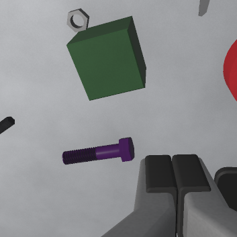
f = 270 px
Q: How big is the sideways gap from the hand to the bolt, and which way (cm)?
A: left by 4.3
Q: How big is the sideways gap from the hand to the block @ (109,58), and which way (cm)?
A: left by 2.9
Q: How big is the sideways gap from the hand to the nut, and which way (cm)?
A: left by 5.6
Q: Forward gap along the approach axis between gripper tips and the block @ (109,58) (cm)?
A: 7.9
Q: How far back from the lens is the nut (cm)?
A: 18.2
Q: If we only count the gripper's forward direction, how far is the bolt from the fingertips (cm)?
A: 11.8
